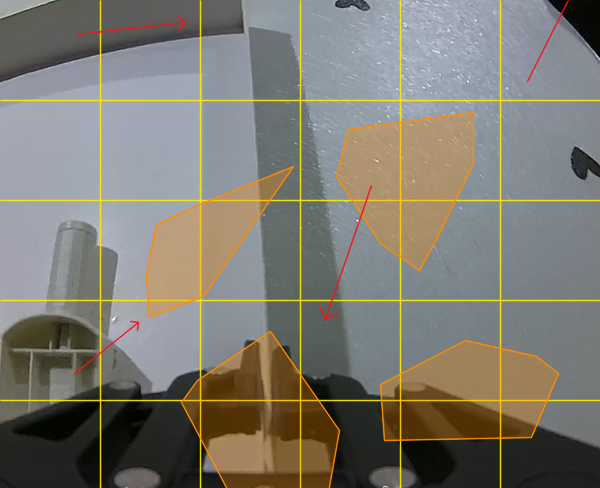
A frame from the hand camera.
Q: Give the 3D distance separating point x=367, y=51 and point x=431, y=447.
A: 260 millimetres
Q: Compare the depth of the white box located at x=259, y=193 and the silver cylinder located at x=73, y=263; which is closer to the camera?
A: the silver cylinder
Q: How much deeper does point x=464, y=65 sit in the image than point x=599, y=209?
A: 58 millimetres
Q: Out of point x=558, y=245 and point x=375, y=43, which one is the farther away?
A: point x=375, y=43
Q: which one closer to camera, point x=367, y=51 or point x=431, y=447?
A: point x=431, y=447
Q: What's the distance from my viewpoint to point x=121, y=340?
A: 170 millimetres
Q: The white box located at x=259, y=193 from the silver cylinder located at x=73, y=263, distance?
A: 93 millimetres
